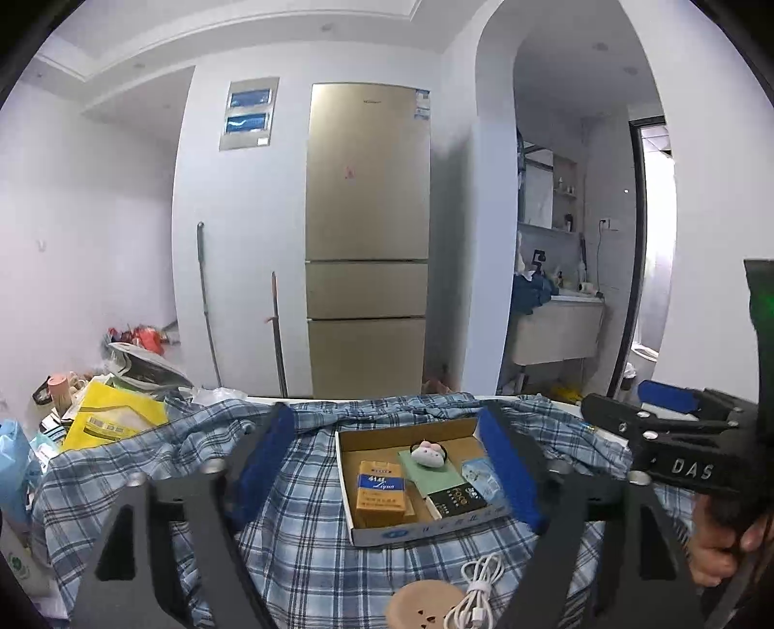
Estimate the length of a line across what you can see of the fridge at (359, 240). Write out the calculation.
Actual span ≈ 51.6 cm
Endpoints: (305, 240), (427, 242)
Span in the image = √((427 - 305)² + (242 - 240)²) = 122 px
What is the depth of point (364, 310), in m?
1.28
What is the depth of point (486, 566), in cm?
21.8
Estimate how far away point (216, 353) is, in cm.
169.5
